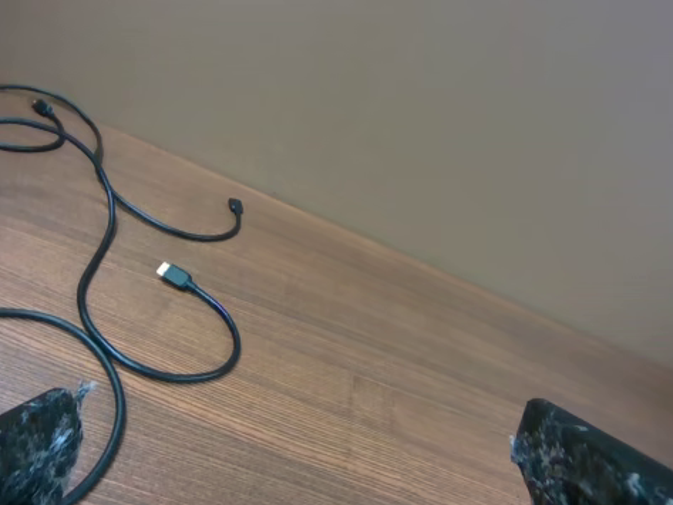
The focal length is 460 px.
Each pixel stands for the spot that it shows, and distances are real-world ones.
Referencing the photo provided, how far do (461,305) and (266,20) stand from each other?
41.7 cm

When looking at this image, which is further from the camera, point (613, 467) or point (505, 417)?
point (505, 417)

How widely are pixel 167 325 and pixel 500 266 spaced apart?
47.6 centimetres

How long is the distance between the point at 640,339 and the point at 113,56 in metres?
0.821

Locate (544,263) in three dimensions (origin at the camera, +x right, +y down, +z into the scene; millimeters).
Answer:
(283, 16, 651)

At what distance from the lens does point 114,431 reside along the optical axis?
0.249m

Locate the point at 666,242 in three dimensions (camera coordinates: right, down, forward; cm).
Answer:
(42.9, -1.3, 62.6)

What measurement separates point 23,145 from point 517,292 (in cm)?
64.0

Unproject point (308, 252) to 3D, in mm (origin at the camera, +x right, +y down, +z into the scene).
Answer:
(-34, 0, 535)

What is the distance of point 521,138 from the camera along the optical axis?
57.5 centimetres

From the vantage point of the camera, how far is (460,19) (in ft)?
1.701

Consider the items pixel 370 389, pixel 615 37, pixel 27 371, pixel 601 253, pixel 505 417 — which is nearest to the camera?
pixel 27 371

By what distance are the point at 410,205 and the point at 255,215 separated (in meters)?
0.208

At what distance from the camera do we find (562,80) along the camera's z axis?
0.543 metres

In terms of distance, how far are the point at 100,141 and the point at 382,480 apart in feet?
1.560

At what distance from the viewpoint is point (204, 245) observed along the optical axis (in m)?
0.451

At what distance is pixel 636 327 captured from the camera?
2.260 ft

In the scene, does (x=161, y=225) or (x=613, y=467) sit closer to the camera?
(x=613, y=467)

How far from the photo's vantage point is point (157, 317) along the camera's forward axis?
342 mm

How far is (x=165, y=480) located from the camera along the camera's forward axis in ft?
0.805

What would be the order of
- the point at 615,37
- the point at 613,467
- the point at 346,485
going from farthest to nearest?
1. the point at 615,37
2. the point at 346,485
3. the point at 613,467

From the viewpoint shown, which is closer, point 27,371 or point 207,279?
point 27,371

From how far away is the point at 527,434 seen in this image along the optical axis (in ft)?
0.316
